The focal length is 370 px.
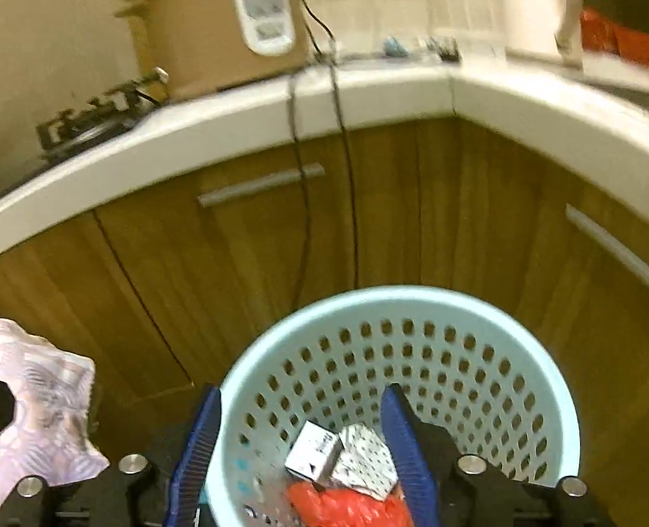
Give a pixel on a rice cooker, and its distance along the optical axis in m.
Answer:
(221, 15), 0.406 m

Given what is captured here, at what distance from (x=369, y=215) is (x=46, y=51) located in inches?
35.97

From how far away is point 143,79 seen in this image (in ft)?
1.572

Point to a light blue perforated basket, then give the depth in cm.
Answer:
(536, 371), 24.1 cm

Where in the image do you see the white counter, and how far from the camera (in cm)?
[364, 92], 36.5 cm

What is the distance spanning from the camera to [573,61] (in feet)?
1.513

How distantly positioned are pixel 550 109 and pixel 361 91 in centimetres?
19.5

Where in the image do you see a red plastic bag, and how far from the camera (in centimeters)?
[364,526], 26.3 centimeters

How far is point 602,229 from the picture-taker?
0.791ft

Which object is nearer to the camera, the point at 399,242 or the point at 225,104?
the point at 225,104

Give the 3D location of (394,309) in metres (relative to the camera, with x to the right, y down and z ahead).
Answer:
(0.064, 0.042, 0.331)

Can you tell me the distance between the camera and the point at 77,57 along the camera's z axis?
0.659 m

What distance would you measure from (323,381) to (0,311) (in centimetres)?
47.5

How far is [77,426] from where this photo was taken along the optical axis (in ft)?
0.859

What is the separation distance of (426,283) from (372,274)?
0.339ft

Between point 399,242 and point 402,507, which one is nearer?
point 402,507

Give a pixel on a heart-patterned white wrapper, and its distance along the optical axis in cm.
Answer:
(364, 463), 31.9 cm

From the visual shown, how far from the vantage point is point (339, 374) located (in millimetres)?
360

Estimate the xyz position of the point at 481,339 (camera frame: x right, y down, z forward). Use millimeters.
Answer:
(139, 64, 296)

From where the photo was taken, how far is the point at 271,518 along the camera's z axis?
242 millimetres

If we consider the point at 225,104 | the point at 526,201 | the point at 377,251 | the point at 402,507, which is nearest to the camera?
the point at 402,507

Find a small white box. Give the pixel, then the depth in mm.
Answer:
[314, 448], 326 mm

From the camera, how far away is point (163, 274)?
1.428ft
